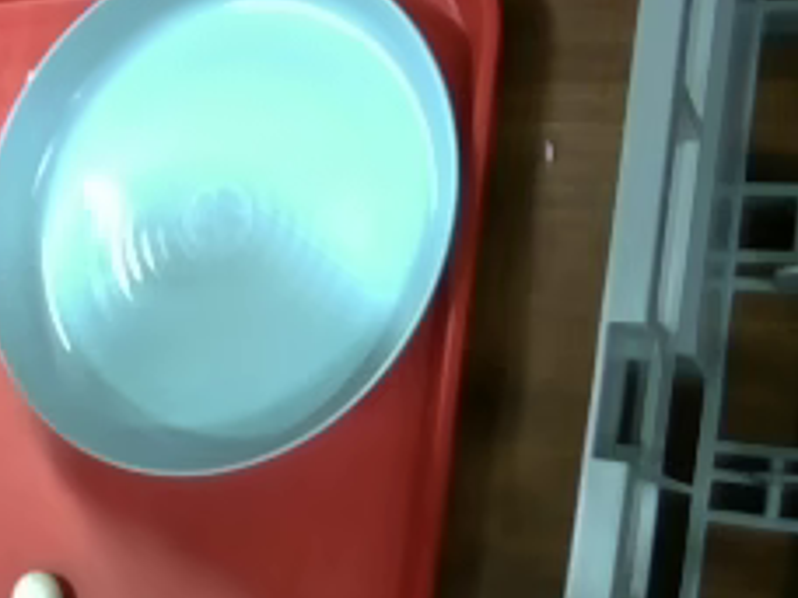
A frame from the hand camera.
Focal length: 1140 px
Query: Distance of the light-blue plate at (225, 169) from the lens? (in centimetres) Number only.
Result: 40.0
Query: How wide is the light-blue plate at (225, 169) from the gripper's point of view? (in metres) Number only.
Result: 0.184
